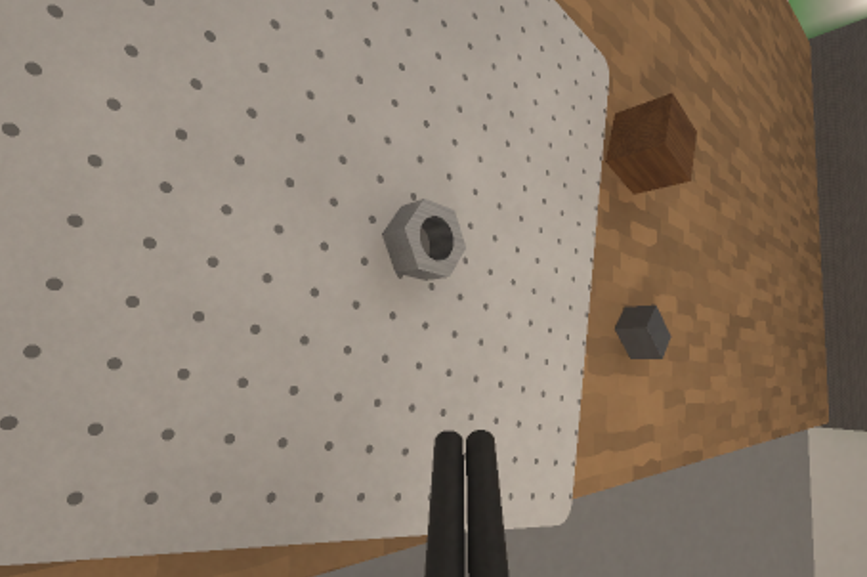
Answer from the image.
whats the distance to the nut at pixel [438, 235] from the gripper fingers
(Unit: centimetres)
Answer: Something like 14.8 cm.
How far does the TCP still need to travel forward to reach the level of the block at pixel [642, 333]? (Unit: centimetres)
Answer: The block at pixel [642, 333]: 24.5 cm.
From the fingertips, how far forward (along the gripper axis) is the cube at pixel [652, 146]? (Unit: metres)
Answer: Still 0.296 m.
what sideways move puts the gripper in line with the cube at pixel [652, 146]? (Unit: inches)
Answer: From here, 6.3 in to the right.
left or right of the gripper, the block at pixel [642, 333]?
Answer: Going by the photo, right.
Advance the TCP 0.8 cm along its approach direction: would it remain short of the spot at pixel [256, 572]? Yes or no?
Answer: Yes
